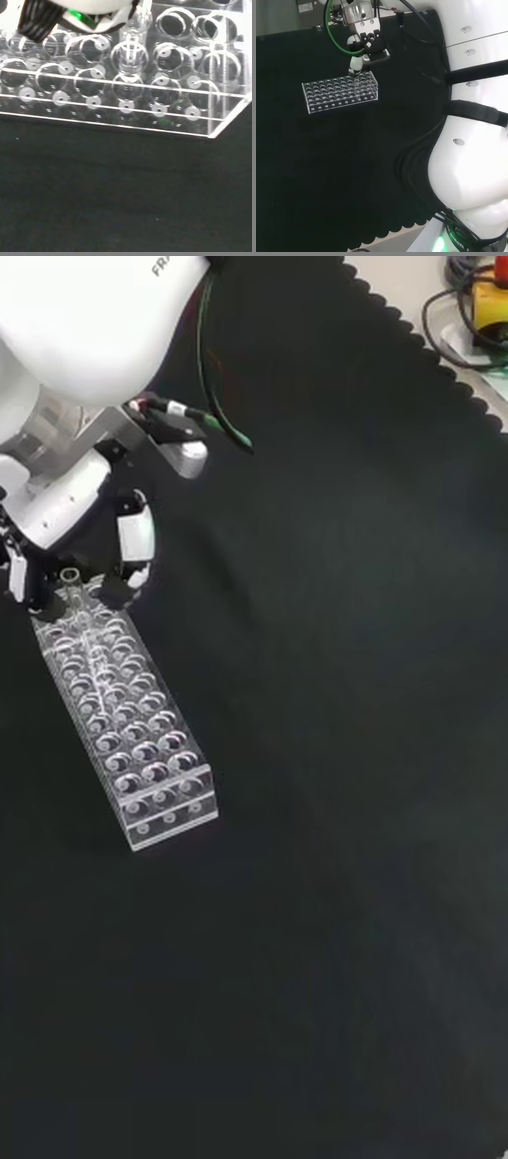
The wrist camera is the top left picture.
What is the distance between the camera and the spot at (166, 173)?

22.1 centimetres

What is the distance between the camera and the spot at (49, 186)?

21.5 centimetres

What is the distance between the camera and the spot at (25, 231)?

20.6 centimetres

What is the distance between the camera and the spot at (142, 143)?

22.8 centimetres

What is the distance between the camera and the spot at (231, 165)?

22.5 centimetres

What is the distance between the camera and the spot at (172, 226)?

21.0 centimetres

